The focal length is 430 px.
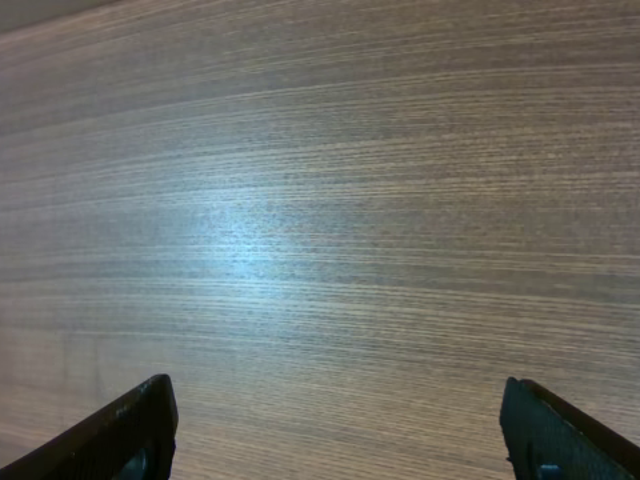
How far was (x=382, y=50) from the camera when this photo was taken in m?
0.275

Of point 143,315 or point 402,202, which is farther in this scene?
point 143,315

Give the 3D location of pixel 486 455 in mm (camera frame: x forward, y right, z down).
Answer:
(238, 94, 122)

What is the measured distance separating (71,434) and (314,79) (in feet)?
0.877

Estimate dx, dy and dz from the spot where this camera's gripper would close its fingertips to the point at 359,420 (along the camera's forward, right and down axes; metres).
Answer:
(0.174, 0.019, 0.078)

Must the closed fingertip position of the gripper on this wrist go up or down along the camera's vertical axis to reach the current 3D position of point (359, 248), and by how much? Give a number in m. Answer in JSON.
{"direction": "up", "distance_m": 0.029}

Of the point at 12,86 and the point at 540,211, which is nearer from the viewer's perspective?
the point at 540,211

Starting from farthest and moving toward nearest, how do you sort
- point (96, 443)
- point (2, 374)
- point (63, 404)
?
point (2, 374), point (63, 404), point (96, 443)

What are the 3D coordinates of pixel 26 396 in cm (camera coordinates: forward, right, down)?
(39.3, -25.6, 13.7)

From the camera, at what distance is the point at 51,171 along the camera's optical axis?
39.5 cm

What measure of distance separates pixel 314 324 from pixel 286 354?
0.029 m

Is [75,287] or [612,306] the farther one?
[75,287]

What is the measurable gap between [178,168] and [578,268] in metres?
0.281

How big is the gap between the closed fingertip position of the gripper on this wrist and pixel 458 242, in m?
0.176

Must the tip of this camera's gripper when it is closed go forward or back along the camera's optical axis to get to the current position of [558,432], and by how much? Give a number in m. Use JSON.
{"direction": "back", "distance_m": 0.025}

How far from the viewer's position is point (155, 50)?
0.354 meters

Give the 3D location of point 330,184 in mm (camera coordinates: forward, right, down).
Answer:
(286, 7, -36)

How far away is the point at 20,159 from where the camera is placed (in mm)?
413

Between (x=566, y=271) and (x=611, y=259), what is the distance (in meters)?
0.023

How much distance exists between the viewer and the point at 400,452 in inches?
10.14

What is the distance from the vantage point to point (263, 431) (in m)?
0.296

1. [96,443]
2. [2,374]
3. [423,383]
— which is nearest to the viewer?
[96,443]

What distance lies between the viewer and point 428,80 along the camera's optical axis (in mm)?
262

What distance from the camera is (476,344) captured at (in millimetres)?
243

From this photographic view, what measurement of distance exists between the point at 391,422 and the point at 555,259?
0.136m

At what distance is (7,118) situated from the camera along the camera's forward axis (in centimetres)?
42.4

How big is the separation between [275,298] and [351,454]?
111mm
